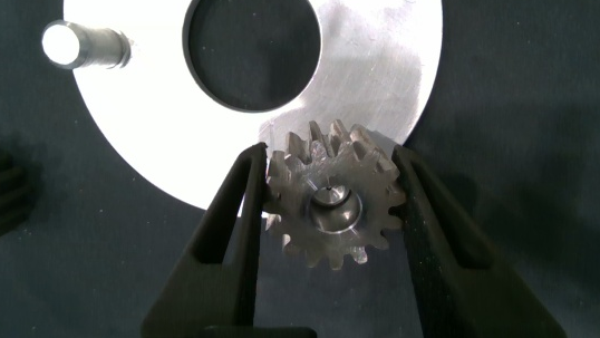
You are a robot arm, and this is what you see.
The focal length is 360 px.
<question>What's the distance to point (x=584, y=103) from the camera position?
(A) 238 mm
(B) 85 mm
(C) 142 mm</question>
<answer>(C) 142 mm</answer>
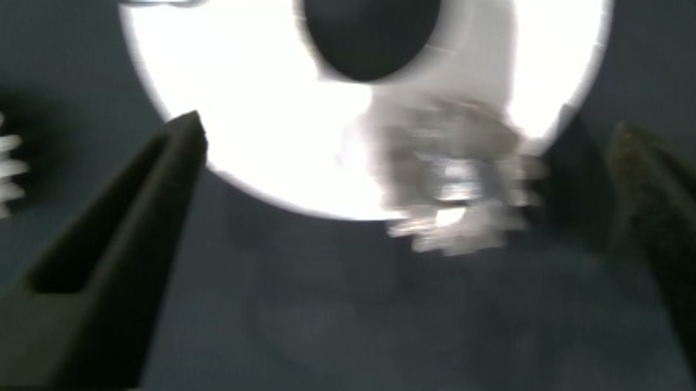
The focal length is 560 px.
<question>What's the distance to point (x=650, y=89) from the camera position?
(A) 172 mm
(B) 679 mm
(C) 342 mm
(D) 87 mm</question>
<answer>(A) 172 mm</answer>
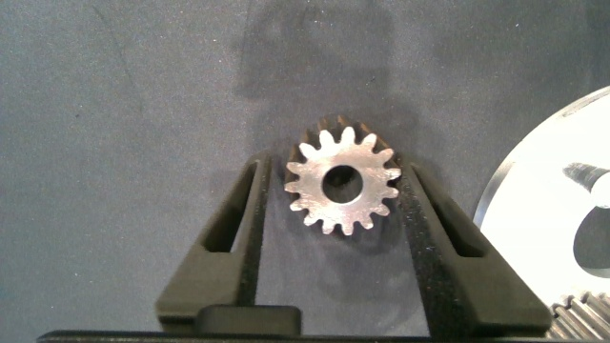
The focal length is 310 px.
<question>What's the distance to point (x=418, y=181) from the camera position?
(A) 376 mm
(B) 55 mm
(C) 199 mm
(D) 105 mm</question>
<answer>(D) 105 mm</answer>
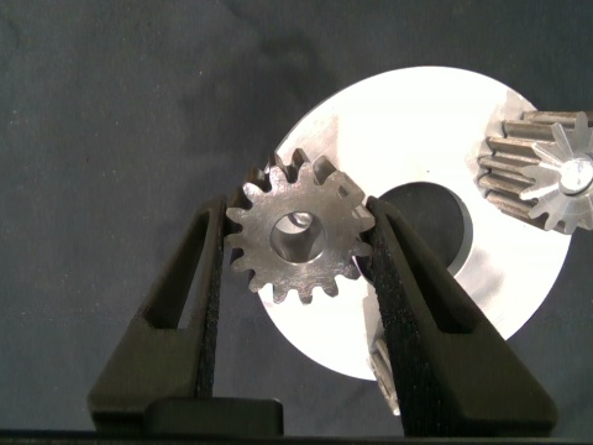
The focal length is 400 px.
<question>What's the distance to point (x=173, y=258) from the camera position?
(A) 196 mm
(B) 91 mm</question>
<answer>(B) 91 mm</answer>
